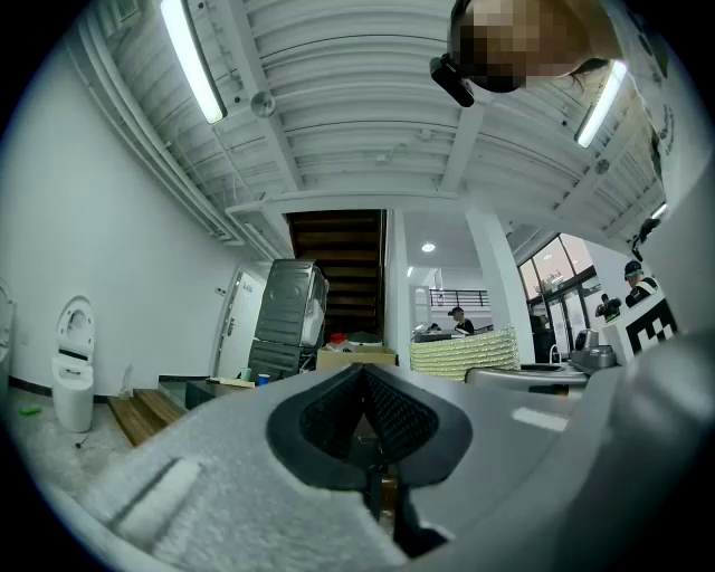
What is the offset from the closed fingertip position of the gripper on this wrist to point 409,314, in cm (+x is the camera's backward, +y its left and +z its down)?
(-121.1, -38.1, 21.5)

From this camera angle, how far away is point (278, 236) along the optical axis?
7.794ft

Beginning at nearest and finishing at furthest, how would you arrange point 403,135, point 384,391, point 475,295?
point 384,391 → point 403,135 → point 475,295

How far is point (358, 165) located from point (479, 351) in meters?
1.927

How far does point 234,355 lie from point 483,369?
3.684 metres

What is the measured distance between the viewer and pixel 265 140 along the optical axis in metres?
1.249

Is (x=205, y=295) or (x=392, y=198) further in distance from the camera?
(x=205, y=295)

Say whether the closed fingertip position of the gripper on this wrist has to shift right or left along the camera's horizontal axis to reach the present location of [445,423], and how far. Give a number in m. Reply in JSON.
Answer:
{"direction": "right", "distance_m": 0.021}

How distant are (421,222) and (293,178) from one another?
1617 mm

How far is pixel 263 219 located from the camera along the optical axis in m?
2.140

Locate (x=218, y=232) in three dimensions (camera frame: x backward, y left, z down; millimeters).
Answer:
(-2138, 2261, -769)

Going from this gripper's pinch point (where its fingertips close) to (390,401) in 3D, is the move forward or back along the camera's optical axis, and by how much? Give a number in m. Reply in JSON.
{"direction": "back", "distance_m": 0.031}

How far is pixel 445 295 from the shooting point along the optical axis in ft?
10.584

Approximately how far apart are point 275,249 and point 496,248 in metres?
3.079

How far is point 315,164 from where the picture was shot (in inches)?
61.36

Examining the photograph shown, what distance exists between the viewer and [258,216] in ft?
6.787

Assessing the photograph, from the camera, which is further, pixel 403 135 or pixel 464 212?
pixel 464 212

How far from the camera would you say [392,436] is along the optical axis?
7.0 centimetres

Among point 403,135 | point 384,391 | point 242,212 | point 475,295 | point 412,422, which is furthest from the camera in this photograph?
point 475,295

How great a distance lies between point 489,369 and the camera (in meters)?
0.120

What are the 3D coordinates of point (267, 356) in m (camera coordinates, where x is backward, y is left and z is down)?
(-1.282, 0.816, 0.658)

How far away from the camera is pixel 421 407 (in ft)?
0.193

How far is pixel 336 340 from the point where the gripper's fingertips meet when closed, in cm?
130.8

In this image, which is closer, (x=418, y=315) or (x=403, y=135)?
(x=403, y=135)

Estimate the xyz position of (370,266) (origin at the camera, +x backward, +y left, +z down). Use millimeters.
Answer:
(-2498, -133, -225)

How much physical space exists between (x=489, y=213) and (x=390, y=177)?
1.137m

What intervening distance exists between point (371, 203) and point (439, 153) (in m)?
0.884
